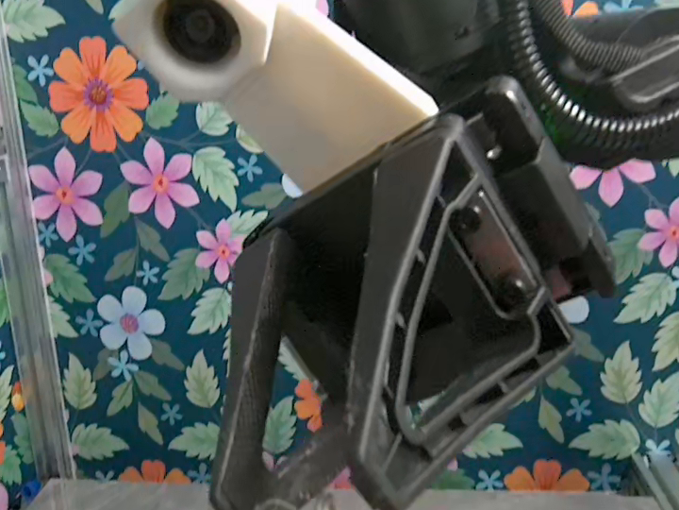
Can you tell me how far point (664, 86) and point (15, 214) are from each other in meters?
0.72

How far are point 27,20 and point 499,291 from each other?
72.1 centimetres

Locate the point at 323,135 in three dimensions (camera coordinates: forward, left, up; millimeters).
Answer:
(185, 6, 33)

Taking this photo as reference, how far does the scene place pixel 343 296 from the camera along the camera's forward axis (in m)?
0.20

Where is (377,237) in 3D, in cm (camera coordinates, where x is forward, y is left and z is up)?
(15.1, -0.8, 0.4)

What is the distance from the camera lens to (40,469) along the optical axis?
815 millimetres

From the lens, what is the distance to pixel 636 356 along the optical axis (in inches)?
29.18

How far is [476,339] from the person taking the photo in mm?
170

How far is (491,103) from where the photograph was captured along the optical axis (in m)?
0.17

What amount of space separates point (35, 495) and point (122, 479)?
115mm

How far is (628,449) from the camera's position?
773 millimetres

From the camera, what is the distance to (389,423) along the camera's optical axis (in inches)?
5.09

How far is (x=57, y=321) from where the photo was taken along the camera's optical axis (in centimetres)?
80.0

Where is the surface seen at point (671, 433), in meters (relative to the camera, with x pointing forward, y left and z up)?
(0.762, -0.386, -0.194)

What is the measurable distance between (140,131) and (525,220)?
0.64 metres

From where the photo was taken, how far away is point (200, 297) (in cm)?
77.3
